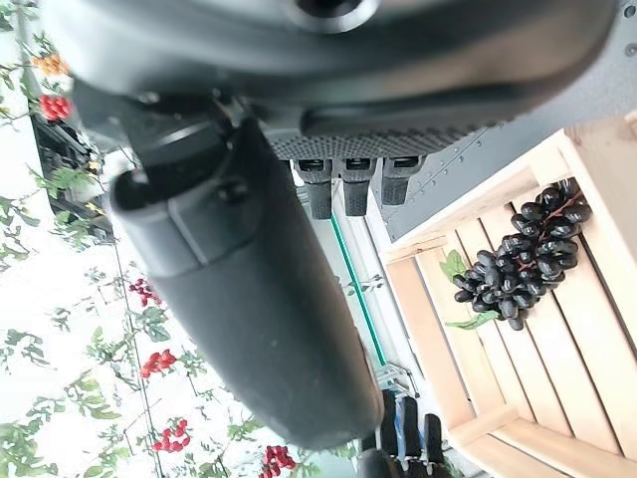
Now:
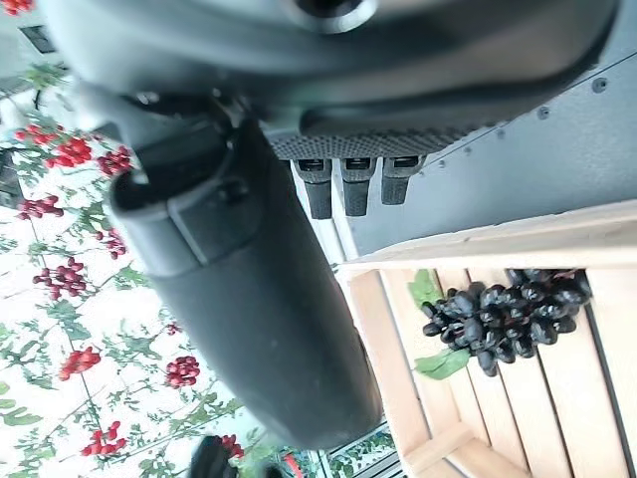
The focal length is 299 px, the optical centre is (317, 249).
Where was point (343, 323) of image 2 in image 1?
on the gripper
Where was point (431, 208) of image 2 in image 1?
[456, 197]
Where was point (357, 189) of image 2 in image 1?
on the gripper
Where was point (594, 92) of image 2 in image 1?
hidden
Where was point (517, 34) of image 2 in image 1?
on the gripper
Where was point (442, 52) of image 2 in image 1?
on the gripper
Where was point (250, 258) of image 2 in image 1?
on the gripper
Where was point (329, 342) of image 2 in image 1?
on the gripper
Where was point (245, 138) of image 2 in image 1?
on the gripper
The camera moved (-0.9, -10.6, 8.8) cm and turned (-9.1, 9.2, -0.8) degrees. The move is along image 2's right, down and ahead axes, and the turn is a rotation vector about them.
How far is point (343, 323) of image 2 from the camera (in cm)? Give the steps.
Same point in image 1: it moves with the camera, so can't triangulate
Depth ≈ 8.0 cm
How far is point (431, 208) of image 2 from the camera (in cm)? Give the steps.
Same point in image 1: (456, 197)
Lens distortion: small
Without the rotation = (456, 197) rotated by (9.1, -9.2, 0.8) degrees = (406, 153)
Shift in y = 153 - 208 = -55 px
Pixels from centre = 153 - 249 = -96 px
Depth = (focal length · move down - pixels from centre · move ahead) / shift = (299 · (-10.6) - (-96) · 8.8) / (-55) = (-3169.4 - (-844.8)) / (-55) = -2324.6 / (-55) = 42.3 cm
